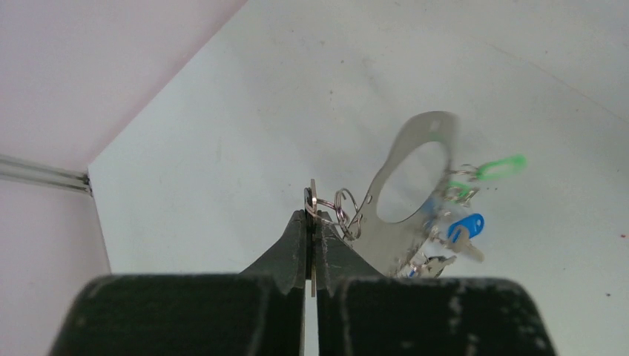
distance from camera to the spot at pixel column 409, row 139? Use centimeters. 37.2 cm
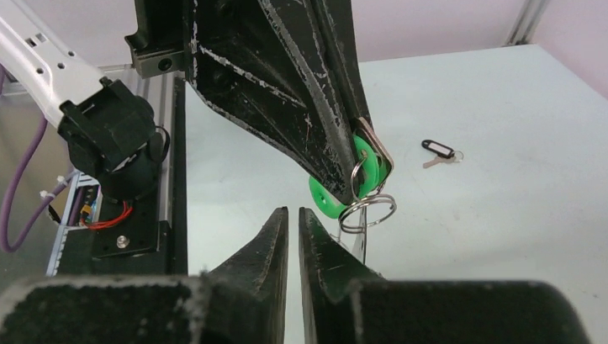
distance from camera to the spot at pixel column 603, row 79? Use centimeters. 63.5 cm
